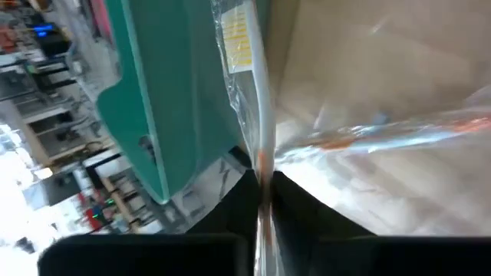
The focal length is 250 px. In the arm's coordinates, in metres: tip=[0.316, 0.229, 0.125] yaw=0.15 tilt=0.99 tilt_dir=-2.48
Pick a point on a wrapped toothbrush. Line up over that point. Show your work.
Wrapped toothbrush: at (261, 165)
Spot straight below the gripper: (395, 101)
Error right in the image ≈ -0.002 m
Error up in the image ≈ 0.012 m (measured parallel to the ground, though from here the point appears below the landing spot)
Image right, in the arm's axes = (cos(yaw), sin(yaw)) = (cos(0.15), sin(0.15)) = (0.989, 0.149)
Image up, in the arm's axes = (-sin(yaw), cos(yaw)) = (-0.149, 0.989)
Move = error right · image right + error up · image up = -0.002 · (0.989, 0.149) + 0.012 · (-0.149, 0.989) = (-0.004, 0.012) m
Goal = tip + move = (0.316, 0.229) + (-0.004, 0.012) = (0.312, 0.241) m
Length of the move = √((-0.004)² + 0.012²) = 0.013 m
Lined up to begin with (within 0.02 m)? 0.013 < 0.02, so yes
